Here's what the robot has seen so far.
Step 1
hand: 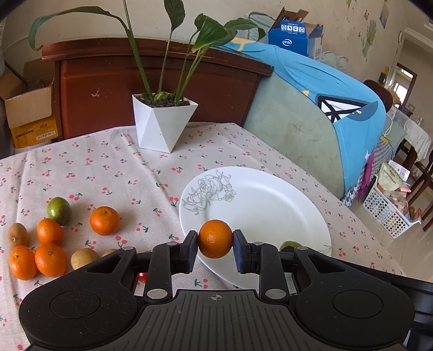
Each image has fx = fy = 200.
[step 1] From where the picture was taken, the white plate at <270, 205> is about 28.3 centimetres away.
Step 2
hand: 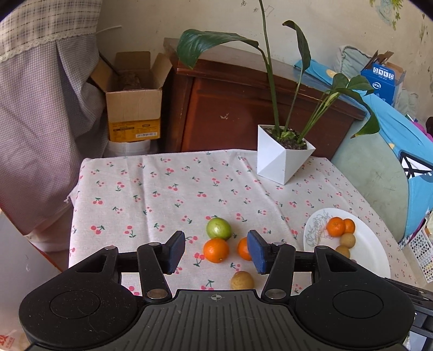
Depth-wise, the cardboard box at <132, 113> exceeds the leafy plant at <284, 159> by 7.4 centimetres.
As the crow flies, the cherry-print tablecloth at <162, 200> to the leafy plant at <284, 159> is 20.4 centimetres.
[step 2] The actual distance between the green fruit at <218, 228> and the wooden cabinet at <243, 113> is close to 21.8 centimetres.
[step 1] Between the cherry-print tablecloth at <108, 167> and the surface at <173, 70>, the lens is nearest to the cherry-print tablecloth at <108, 167>.
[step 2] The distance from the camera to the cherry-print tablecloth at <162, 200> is 27.8 centimetres.
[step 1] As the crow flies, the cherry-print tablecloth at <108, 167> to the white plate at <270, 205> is 24.2 centimetres.
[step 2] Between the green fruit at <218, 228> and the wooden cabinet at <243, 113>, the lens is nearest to the green fruit.
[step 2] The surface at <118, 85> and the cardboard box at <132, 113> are 21.3 centimetres apart.
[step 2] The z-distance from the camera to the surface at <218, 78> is 27.1 centimetres.
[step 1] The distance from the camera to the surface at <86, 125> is 29.2 centimetres.
